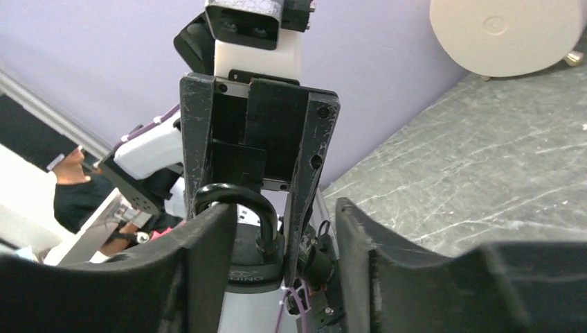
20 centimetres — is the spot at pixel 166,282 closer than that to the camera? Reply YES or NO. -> YES.
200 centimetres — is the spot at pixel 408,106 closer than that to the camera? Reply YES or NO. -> YES.
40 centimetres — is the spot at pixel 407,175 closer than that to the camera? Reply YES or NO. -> NO.
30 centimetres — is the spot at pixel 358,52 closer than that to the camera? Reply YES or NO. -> NO.
